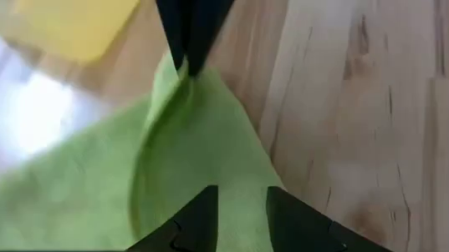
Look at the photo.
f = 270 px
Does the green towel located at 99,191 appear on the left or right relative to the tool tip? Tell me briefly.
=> Left.
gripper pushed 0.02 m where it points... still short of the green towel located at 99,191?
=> Yes.
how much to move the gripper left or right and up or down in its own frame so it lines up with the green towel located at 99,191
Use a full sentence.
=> Move the gripper 0.088 m to the left and 0.025 m down.
